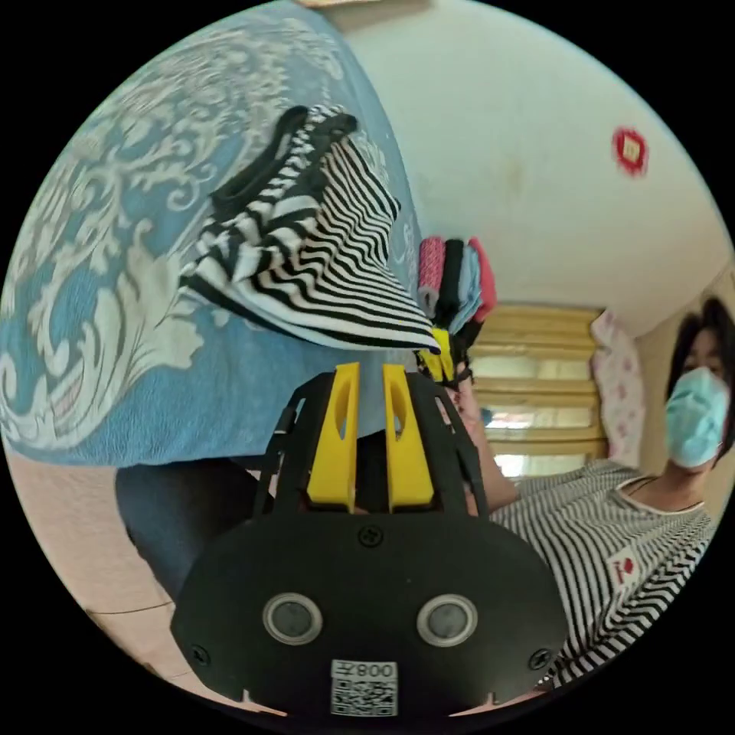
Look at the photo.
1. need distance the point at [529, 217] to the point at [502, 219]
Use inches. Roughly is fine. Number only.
6
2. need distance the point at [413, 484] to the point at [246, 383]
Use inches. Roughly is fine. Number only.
5
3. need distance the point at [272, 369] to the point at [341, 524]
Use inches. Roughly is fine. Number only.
5
